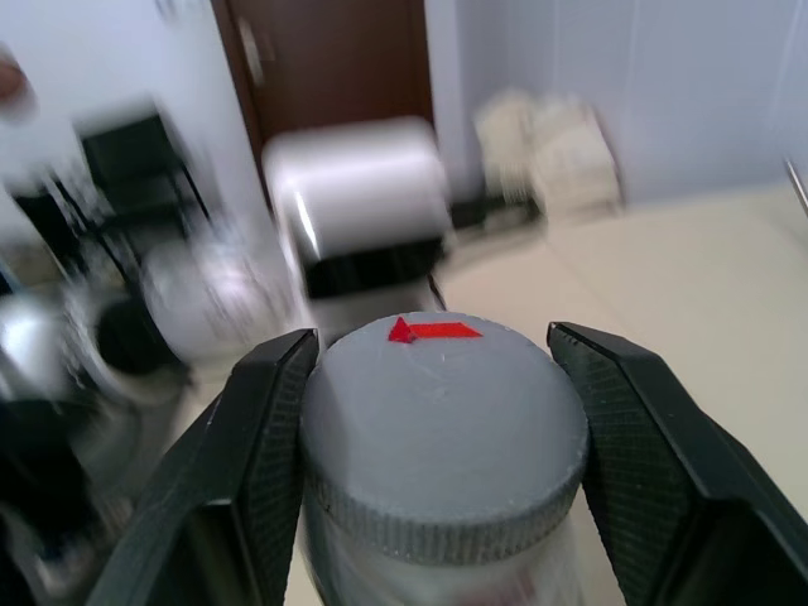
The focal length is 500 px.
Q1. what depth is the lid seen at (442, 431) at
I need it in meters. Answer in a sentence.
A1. Along the camera's viewing axis, the lid seen at (442, 431) is 0.075 m out.

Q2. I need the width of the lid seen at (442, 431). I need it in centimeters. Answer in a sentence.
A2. To grasp the lid seen at (442, 431), the gripper must open about 4.4 cm.

